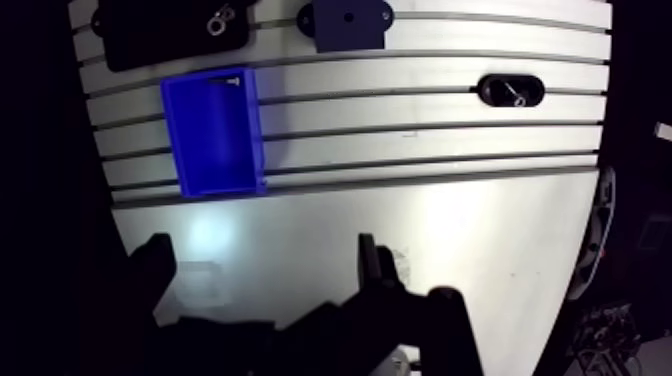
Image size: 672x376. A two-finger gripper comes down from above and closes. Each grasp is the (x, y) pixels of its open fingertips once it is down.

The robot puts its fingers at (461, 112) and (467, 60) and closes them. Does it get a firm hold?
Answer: No

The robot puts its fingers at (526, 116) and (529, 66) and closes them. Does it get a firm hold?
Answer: Yes

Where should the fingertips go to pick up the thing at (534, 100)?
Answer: [[514, 119], [520, 68]]

